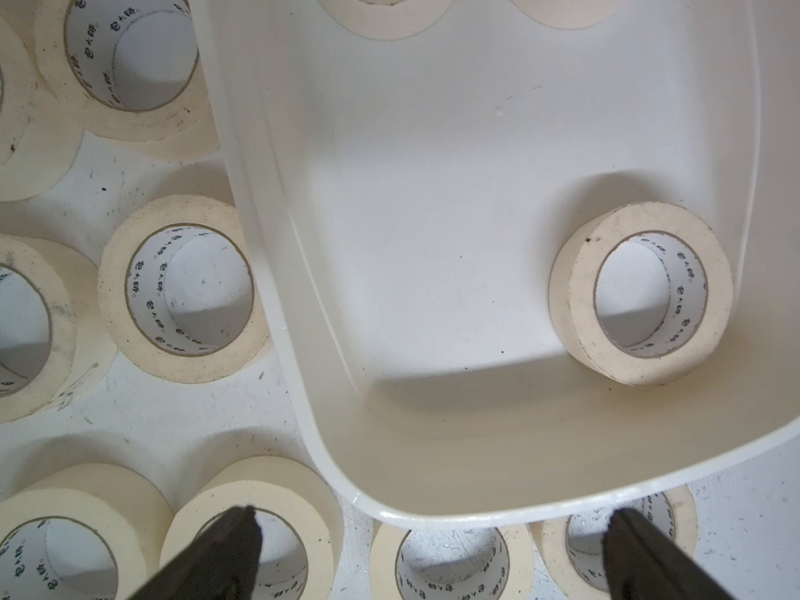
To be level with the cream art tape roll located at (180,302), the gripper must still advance 7.5 inches.
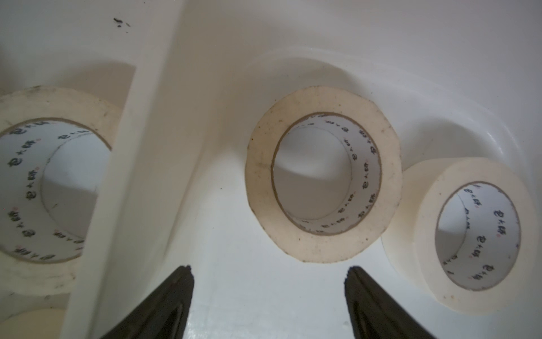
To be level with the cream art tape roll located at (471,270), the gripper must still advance 1.9 inches.
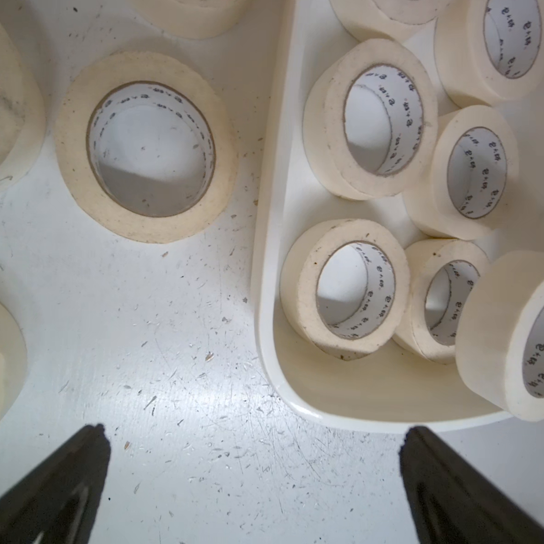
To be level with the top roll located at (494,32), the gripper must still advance 12.6 inches.
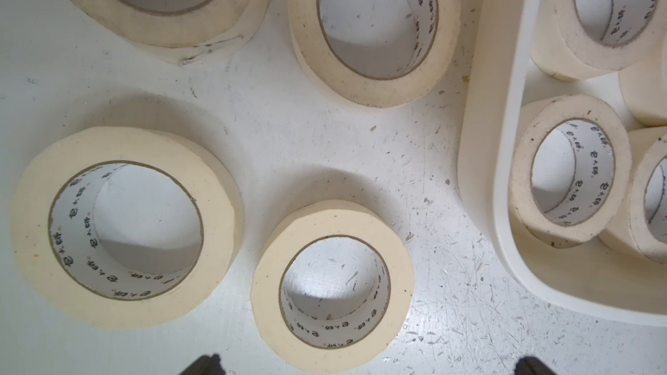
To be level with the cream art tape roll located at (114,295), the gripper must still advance 3.1 inches.
